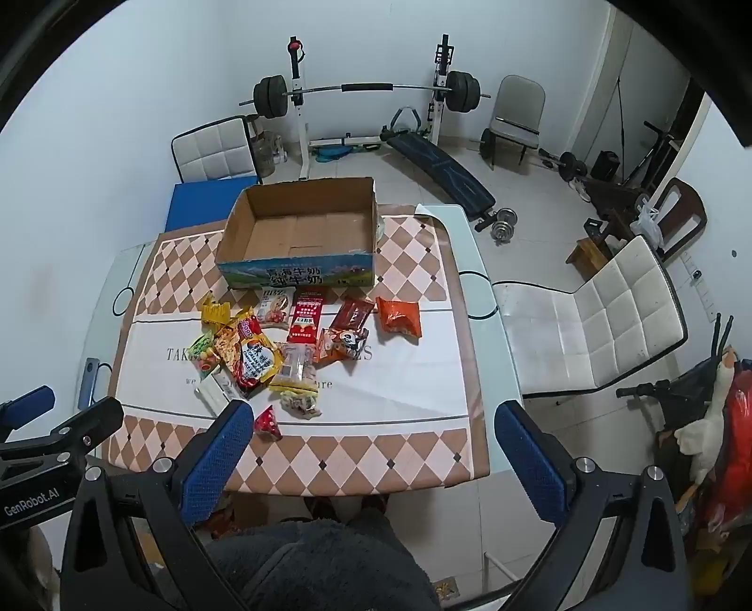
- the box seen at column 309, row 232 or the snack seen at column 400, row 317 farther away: box
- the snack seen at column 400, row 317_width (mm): 81
